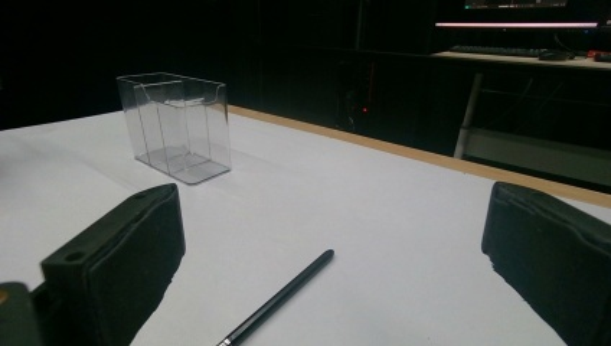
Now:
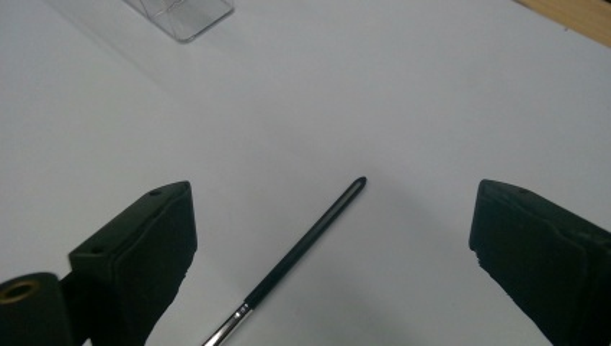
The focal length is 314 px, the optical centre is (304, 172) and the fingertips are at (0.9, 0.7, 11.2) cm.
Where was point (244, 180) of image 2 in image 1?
[230, 258]
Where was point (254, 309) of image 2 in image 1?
[236, 345]
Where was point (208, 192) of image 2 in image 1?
[197, 265]
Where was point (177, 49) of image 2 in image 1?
[186, 189]
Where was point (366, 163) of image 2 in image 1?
[332, 244]
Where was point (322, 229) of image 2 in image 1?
[298, 284]
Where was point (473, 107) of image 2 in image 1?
[413, 213]
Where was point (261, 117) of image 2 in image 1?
[248, 222]
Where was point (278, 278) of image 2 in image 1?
[260, 319]
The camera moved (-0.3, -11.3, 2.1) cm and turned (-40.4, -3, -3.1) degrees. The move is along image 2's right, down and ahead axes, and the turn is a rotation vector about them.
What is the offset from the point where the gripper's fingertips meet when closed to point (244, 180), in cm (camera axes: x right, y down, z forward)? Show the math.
In image 1: (230, 258)
Lens distortion: small
With the camera's turn undone = (230, 258) rotated by (40.4, 3, 3.1) degrees = (245, 21)
Shift in y = 21 − 180 = -159 px
Pixels from centre = 21 − 172 = -151 px
Depth = (focal length × move down − pixels from centre × move ahead) / shift = (314 × (-11.3) − (-151) × 2.1) / (-159) = (-3548.2 − (-317.1)) / (-159) = -3231.1 / (-159) = 20.3 cm
Right of the camera = (x − centre x) × depth / focal length = (244 − 304) × 20.3 / 314 = -3.9 cm
Down from the camera = (y − centre y) × depth / focal length = (180 − 172) × 20.3 / 314 = 0.5 cm
Offset = (right, down, depth) − fingertips = (-3.9, 0.5, 20.3) − (0.9, 0.7, 11.2) = (-4.8, -0.2, 9.1) cm
If I closed now, would that point be between the fingertips? no
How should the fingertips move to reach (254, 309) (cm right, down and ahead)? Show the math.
In image 1: (236, 345)
Lens distortion: small
With the camera's turn undone = (236, 345) rotated by (40.4, 3, 3.1) degrees = (257, 104)
Shift in y = 104 − 309 = -205 px
Pixels from centre = 104 − 172 = -68 px
Depth = (focal length × move down − pixels from centre × move ahead) / shift = (314 × (-11.3) − (-68) × 2.1) / (-205) = (-3548.2 − (-142.8)) / (-205) = -3405.4 / (-205) = 16.6 cm
Right of the camera = (x − centre x) × depth / focal length = (254 − 304) × 16.6 / 314 = -2.6 cm
Down from the camera = (y − centre y) × depth / focal length = (309 − 172) × 16.6 / 314 = 7.2 cm
Offset = (right, down, depth) − fingertips = (-2.6, 7.2, 16.6) − (0.9, 0.7, 11.2) = (-3.5, 6.5, 5.4) cm
If I closed now, would that point be between the fingertips? no
